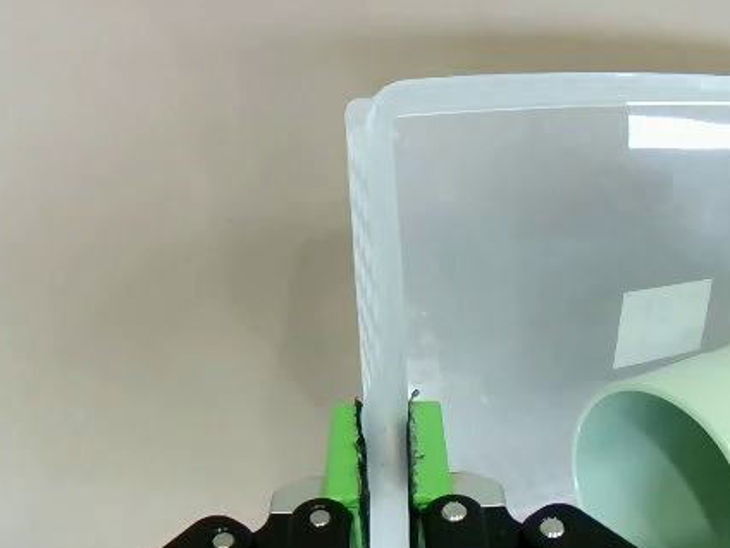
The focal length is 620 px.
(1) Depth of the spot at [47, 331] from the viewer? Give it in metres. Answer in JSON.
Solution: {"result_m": 0.275}
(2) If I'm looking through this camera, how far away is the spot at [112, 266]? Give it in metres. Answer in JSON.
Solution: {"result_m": 0.263}
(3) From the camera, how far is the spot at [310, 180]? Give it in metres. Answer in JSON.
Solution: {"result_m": 0.251}
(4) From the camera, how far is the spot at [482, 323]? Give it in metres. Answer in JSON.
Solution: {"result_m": 0.247}
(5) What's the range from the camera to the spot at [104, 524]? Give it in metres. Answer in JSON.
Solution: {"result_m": 0.320}
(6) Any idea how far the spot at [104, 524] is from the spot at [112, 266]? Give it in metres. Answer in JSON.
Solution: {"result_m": 0.164}
